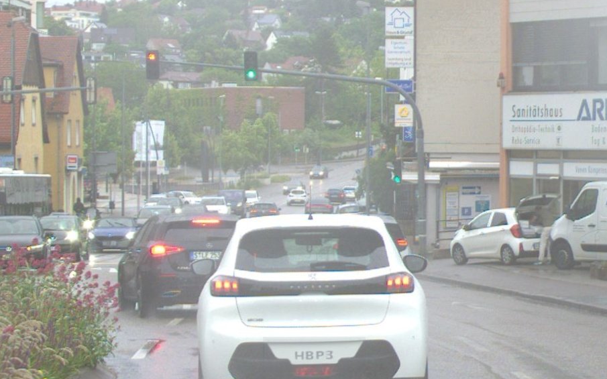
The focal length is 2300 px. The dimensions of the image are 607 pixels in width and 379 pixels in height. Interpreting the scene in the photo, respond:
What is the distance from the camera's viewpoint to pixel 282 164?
15945 millimetres

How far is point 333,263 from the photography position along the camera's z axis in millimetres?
15968

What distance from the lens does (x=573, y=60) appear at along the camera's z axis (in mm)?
65009

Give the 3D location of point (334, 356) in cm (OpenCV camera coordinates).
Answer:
(21, 114, 1584)

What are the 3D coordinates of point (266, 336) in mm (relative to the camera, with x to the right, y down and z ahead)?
(-257, 1015, 16013)

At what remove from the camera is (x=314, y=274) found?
629 inches

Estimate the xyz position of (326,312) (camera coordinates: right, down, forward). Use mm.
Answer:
(157, 847, 15934)

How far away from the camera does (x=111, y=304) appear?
19.6 m

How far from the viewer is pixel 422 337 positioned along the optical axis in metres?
16.0

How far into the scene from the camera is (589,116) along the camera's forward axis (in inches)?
2417

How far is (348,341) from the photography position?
1590 cm

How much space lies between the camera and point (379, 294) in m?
16.0
